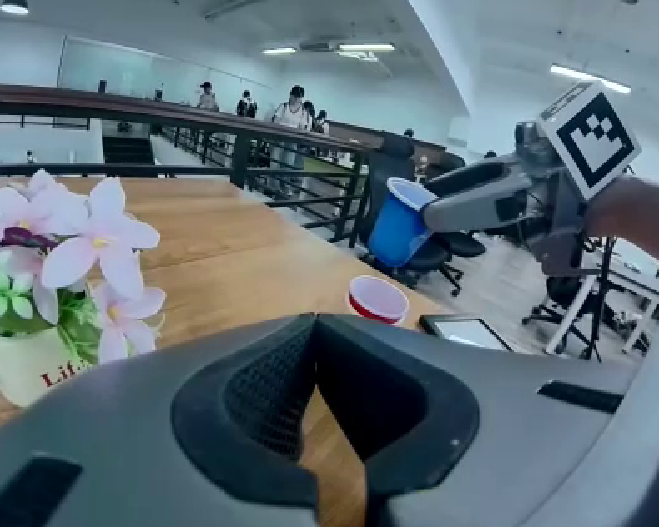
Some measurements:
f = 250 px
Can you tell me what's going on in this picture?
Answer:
A gripper holds a blue cup above a wooden table with a red cup and pink flowers on it, while people stand beyond a railing in the background.
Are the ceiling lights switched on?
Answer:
Yes, they are on.
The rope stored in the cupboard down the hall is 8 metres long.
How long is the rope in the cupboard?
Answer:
8 metres
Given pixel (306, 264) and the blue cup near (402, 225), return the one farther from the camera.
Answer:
pixel (306, 264)
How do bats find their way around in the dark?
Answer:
Many bats use echolocation, making calls and listening for the echoes.
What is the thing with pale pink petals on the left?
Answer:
A bunch of flowers in a pot
